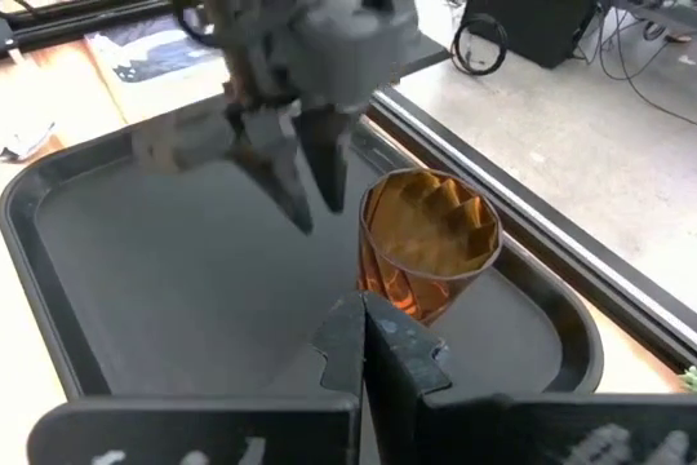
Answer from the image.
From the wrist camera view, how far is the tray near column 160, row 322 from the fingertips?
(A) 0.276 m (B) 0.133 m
(A)
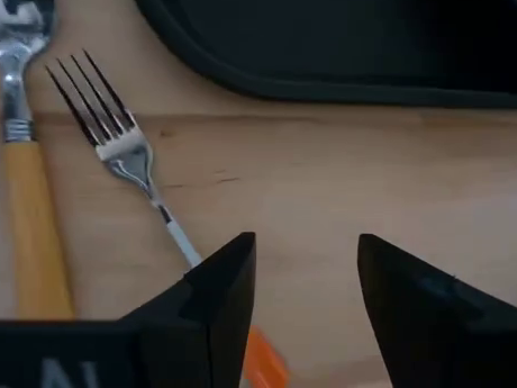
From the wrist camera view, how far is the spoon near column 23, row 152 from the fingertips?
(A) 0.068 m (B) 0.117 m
(B)
